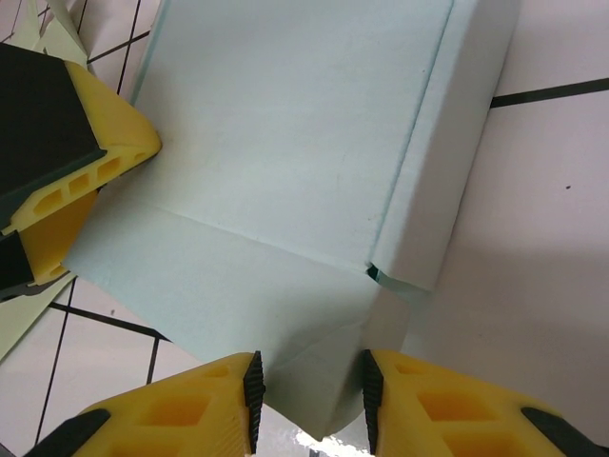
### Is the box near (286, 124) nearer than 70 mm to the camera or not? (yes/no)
no

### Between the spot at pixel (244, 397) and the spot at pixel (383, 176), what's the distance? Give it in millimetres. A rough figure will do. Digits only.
61

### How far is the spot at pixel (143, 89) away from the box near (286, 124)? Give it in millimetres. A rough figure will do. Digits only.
95

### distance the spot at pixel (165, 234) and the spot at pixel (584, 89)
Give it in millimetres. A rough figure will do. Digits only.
144

